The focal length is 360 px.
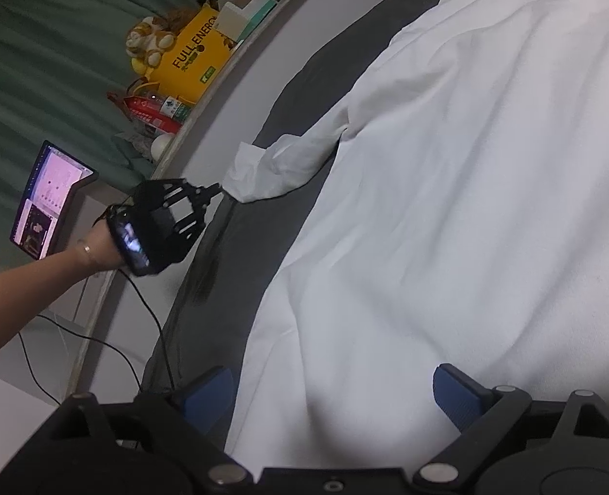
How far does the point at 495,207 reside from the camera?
0.147m

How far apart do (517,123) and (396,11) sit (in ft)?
1.308

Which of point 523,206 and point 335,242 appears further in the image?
point 335,242

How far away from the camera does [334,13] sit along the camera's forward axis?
2.724ft

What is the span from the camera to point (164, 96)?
3.551 feet

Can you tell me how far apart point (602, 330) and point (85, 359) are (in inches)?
32.68

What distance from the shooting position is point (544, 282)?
112 mm

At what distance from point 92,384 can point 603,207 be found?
85.6 cm

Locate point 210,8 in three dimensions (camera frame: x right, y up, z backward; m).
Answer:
(-0.353, 0.868, -1.073)

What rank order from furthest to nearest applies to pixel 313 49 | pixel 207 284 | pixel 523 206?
pixel 313 49 → pixel 207 284 → pixel 523 206

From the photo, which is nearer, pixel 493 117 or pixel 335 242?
pixel 493 117

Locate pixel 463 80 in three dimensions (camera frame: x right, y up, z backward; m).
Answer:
(0.106, 0.118, -0.214)

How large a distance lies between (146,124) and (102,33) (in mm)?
520

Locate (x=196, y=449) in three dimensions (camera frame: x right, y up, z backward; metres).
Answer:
(-0.022, -0.039, -0.062)

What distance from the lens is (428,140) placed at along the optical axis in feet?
0.714

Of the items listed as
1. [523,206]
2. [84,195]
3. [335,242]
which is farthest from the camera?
[84,195]

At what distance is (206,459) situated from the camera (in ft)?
0.193

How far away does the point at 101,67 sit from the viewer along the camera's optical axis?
1.138 meters

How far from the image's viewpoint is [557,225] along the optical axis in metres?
0.115

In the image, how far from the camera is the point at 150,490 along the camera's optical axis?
4.7 centimetres

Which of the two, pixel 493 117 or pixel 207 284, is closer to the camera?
pixel 493 117

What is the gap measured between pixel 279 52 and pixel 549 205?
0.799 metres

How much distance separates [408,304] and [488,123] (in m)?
0.111
